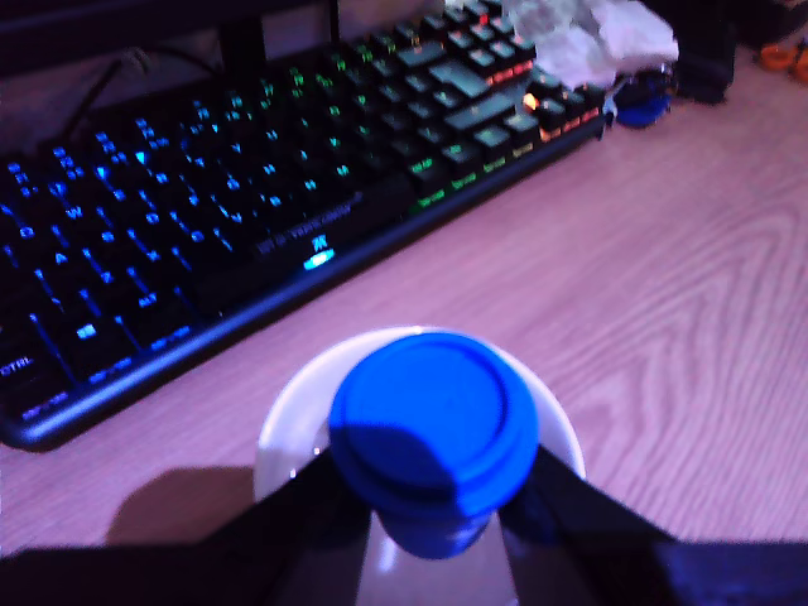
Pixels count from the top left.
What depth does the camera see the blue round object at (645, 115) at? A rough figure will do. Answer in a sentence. The estimated depth of the blue round object at (645, 115) from the camera is 39 centimeters.
